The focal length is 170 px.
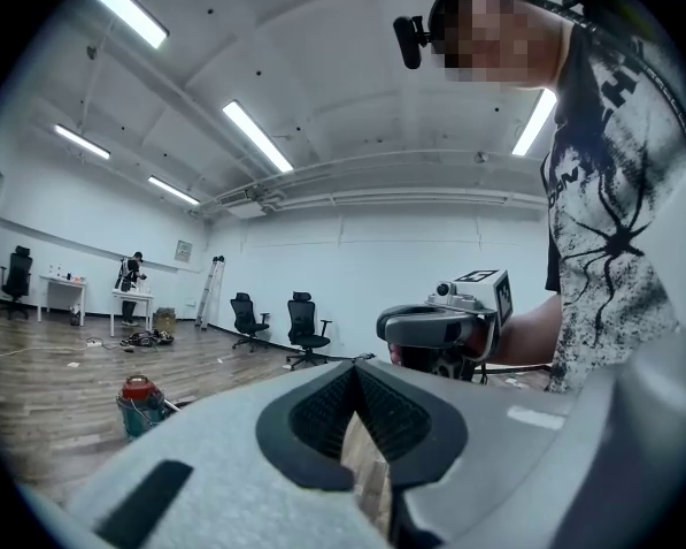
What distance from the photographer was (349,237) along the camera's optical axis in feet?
10.484

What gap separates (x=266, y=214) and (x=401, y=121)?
3268 millimetres

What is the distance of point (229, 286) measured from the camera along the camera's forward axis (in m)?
3.996

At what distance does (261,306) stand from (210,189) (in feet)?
10.429

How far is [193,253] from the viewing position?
168.03 inches

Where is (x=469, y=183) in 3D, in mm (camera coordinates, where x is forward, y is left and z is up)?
(2504, -2260, 1662)

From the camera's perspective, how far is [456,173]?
8.430 feet

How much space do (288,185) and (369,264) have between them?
220.2cm

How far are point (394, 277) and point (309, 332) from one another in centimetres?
171.5

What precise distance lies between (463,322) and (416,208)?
324.7 centimetres

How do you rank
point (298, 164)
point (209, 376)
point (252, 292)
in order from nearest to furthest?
point (209, 376) < point (298, 164) < point (252, 292)

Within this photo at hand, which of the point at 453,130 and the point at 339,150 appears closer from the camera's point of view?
the point at 453,130

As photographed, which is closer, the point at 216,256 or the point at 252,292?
the point at 252,292

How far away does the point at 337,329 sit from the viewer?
2969 millimetres

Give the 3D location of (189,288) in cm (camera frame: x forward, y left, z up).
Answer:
(416.9, 453.0, -37.6)

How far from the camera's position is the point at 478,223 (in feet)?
8.183

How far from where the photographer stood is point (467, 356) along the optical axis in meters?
0.153

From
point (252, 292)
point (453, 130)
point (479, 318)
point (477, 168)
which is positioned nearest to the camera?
point (479, 318)

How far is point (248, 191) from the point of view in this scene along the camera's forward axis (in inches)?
124.10

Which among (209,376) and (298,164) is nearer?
(209,376)

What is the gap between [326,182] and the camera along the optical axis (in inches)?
133.39

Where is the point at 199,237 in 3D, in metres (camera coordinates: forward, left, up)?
(4.399, 4.357, 1.137)

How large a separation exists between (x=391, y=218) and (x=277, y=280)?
257.4 centimetres
